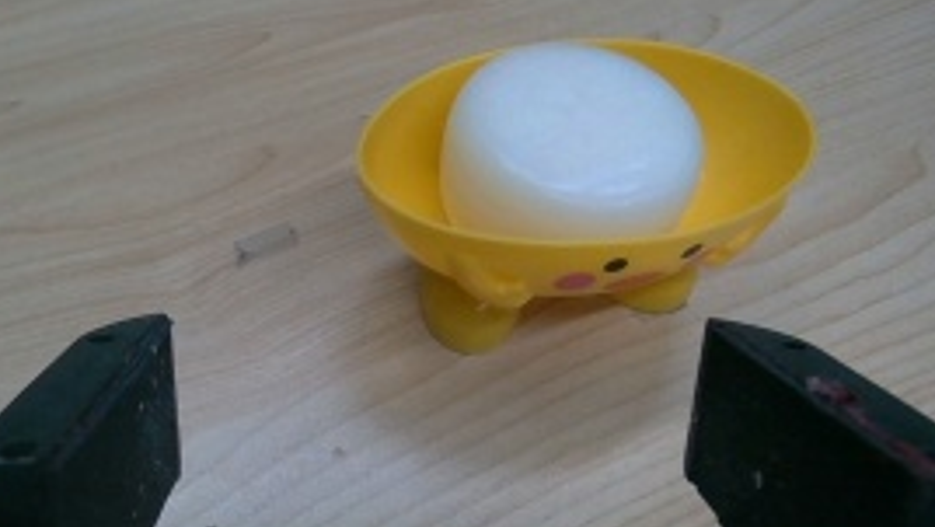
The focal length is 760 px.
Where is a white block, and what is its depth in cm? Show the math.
Position in the image: (570, 141)
Edge pixels: (444, 141), (702, 141)
Size in pixels = 702 - 444 = 258 px
Physical size ≈ 6.5 cm
Distance = focal length × physical size / size in pixels = 760 × 6.5 / 258 = 19.1 cm
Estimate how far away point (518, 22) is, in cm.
31.8
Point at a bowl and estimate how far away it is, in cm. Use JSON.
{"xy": [748, 148], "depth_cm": 21.4}
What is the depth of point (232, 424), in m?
0.206
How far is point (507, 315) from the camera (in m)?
0.218
